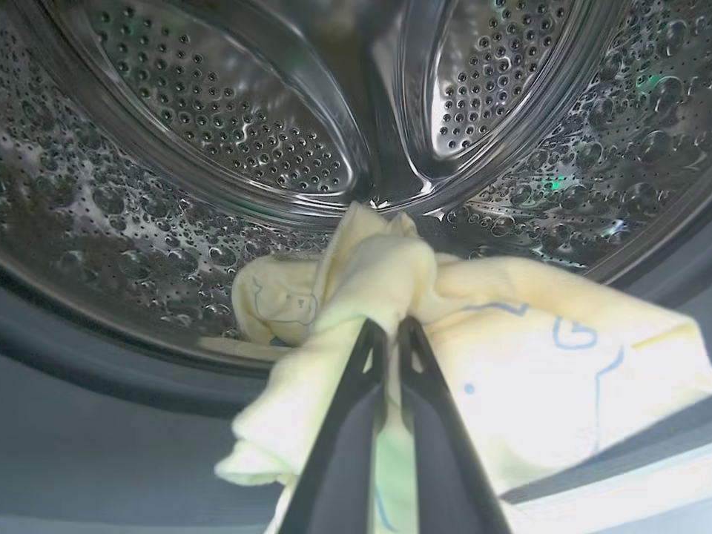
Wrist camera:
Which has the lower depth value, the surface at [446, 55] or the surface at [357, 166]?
the surface at [446, 55]

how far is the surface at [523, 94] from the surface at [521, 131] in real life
2.8 cm

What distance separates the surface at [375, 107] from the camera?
30.3 cm

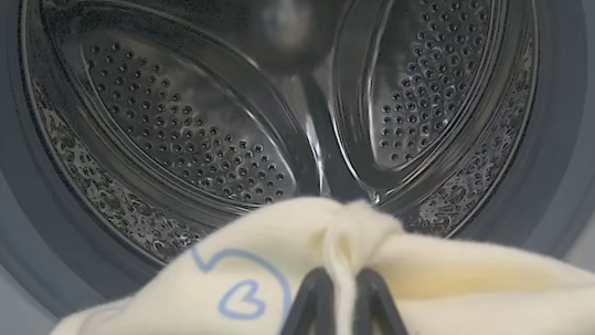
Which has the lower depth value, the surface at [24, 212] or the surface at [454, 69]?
the surface at [24, 212]

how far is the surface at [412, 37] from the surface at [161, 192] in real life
28.4 cm

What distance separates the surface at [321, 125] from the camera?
54.0 cm

